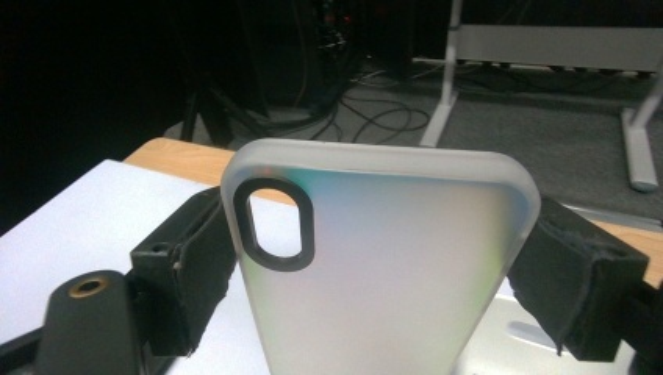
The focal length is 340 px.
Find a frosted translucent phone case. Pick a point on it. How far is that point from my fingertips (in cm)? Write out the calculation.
Where the fingertips would meet: pixel (357, 206), depth ~ 11.2 cm
Frosted translucent phone case: pixel (418, 214), depth ~ 7.3 cm
Ahead = object depth - fingertip depth = 7.3 - 11.2 = -3.9 cm
Right of the fingertips ~ 1.0 cm
Down from the fingertips ~ -0.1 cm
Distance = sqrt(ahead**2 + right**2 + down**2) = sqrt((-3.9)**2 + 1.0**2 + (-0.1)**2) = 4.0 cm
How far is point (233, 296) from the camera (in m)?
0.346
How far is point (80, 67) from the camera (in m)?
1.124
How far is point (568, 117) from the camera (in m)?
1.512
